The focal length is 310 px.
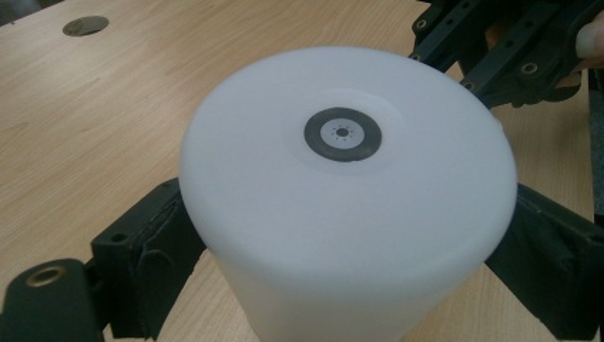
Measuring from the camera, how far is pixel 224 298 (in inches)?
6.70

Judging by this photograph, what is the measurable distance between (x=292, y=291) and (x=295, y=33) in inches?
13.48

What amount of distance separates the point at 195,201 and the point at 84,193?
0.660ft

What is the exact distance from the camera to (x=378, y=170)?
2.42 inches

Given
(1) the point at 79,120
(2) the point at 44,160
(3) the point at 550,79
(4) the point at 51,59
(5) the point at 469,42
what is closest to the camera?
(3) the point at 550,79

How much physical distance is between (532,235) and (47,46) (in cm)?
44.7

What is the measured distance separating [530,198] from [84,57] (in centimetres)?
39.2

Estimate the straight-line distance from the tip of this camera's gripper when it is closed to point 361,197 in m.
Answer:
0.056

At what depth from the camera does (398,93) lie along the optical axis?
76 mm

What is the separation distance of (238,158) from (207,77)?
0.259 m

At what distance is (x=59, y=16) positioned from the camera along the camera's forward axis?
0.376m

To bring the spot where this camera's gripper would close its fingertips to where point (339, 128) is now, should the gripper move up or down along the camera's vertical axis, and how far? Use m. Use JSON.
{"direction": "up", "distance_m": 0.017}

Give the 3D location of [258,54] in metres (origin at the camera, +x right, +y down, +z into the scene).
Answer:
(-0.045, -0.120, 0.319)

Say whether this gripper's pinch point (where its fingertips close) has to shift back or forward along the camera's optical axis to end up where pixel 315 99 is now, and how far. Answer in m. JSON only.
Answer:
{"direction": "back", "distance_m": 0.039}

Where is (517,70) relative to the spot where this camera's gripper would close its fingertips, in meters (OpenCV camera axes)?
(0.079, -0.049, 0.013)

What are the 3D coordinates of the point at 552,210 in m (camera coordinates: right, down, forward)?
(0.054, 0.008, 0.066)

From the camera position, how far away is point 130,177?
222 millimetres

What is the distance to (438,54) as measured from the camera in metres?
0.155

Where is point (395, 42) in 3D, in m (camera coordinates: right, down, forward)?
(0.101, -0.140, 0.333)

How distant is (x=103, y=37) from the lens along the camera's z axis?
34.3 cm

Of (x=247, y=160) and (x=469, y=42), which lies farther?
(x=469, y=42)

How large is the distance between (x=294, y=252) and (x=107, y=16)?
0.450 metres

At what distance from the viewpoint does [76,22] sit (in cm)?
36.6

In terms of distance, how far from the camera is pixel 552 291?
63 millimetres

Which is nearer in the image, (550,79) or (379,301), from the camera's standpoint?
(379,301)

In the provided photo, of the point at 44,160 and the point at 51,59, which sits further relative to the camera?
the point at 51,59

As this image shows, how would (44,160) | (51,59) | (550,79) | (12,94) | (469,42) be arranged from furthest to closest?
1. (51,59)
2. (12,94)
3. (44,160)
4. (469,42)
5. (550,79)
